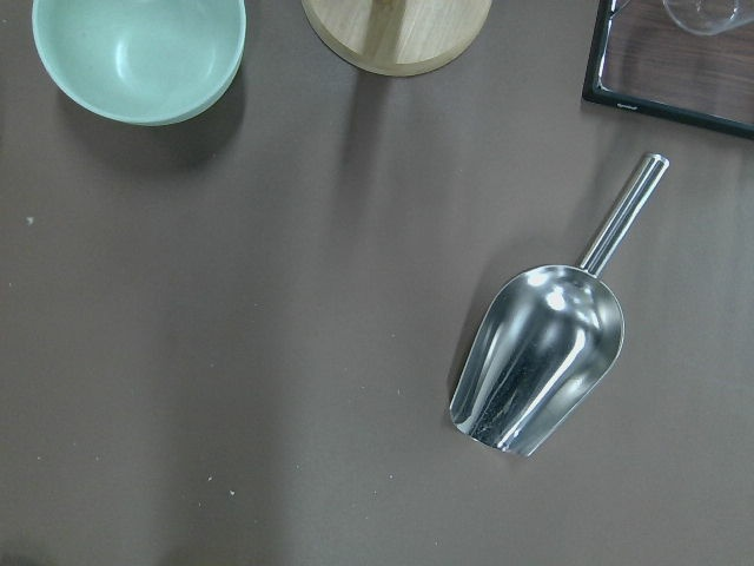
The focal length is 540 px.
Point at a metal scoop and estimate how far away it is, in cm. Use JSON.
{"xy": [548, 341], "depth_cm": 39.7}
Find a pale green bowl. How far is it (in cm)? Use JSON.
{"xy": [139, 61], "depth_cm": 39.9}
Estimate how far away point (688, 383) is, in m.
0.43
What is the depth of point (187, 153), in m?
0.41
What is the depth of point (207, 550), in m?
0.40
